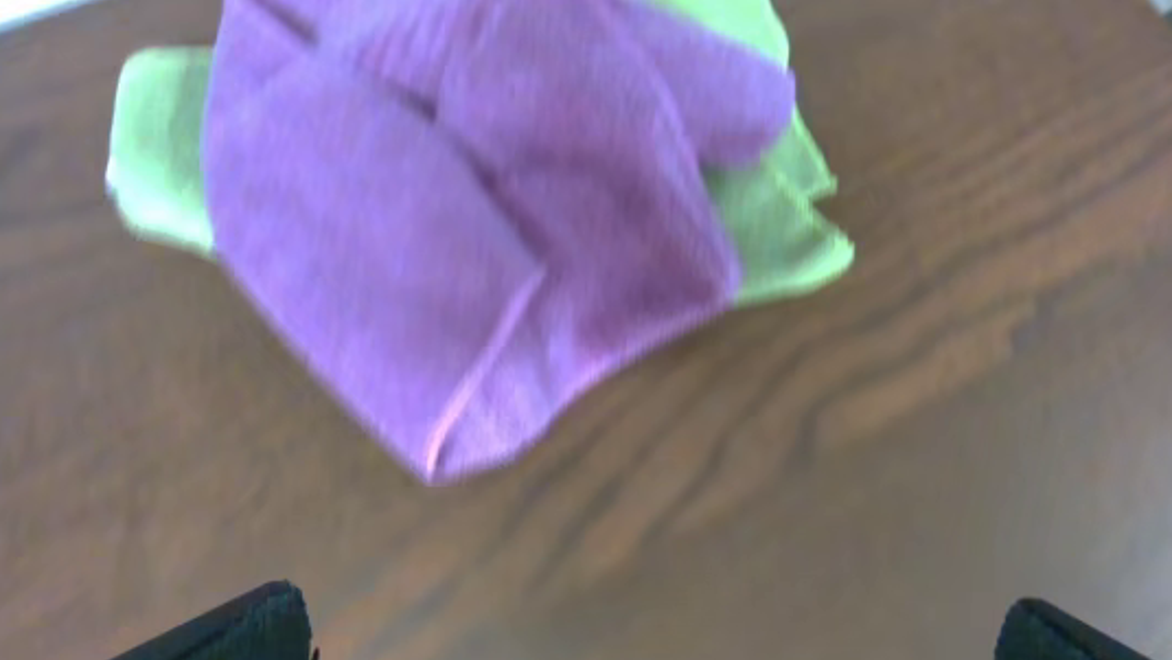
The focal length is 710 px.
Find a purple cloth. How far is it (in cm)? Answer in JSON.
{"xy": [458, 139], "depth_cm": 26.5}
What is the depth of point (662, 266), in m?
0.264
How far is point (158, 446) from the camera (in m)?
0.279
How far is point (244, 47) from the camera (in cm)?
28.8
